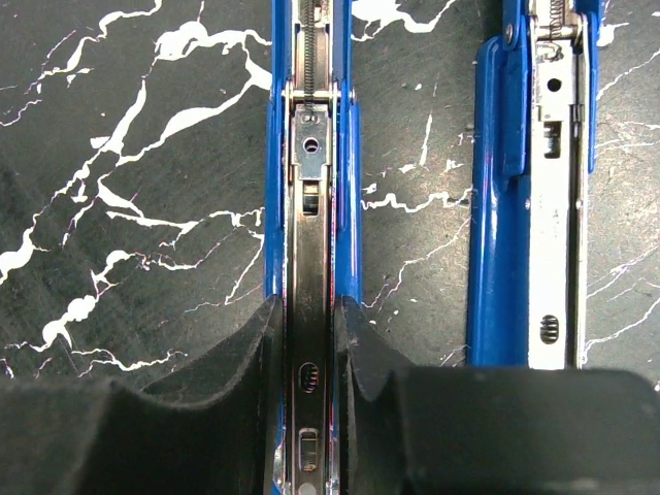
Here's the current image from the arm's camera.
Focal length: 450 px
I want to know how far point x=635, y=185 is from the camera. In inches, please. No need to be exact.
6 in
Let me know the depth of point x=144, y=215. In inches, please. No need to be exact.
7 in
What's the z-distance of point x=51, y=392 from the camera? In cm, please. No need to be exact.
3 cm
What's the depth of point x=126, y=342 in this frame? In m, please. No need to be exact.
0.18 m
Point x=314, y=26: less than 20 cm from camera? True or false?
True
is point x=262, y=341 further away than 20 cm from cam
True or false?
False
